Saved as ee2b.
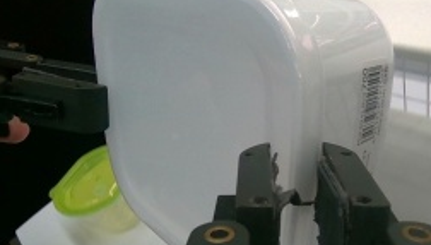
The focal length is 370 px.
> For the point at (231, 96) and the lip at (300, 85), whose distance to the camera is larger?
The point at (231, 96), it's more distant.
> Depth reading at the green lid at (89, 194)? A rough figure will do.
About 43 cm.
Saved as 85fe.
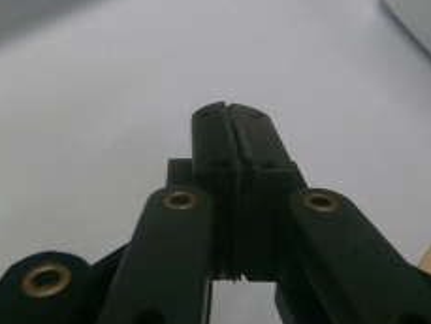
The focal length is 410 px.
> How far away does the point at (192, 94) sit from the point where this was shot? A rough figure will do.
Roughly 19 cm.
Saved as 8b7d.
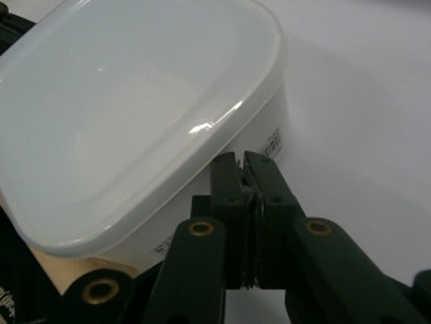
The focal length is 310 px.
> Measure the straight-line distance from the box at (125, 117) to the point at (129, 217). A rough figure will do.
Close to 4 cm.
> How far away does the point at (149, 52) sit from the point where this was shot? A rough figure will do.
It's 12 cm away.
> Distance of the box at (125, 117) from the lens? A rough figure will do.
Around 10 cm.
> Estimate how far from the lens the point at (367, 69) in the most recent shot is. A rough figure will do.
Approximately 16 cm.
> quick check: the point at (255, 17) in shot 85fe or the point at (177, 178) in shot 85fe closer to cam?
The point at (177, 178) in shot 85fe, I think.
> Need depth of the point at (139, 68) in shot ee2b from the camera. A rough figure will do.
Close to 18 cm.
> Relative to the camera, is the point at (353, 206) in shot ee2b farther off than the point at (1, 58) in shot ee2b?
No
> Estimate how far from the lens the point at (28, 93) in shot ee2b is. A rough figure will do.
It's about 18 cm away.
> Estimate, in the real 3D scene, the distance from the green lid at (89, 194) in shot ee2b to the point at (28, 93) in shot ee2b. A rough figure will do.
It's about 27 cm.
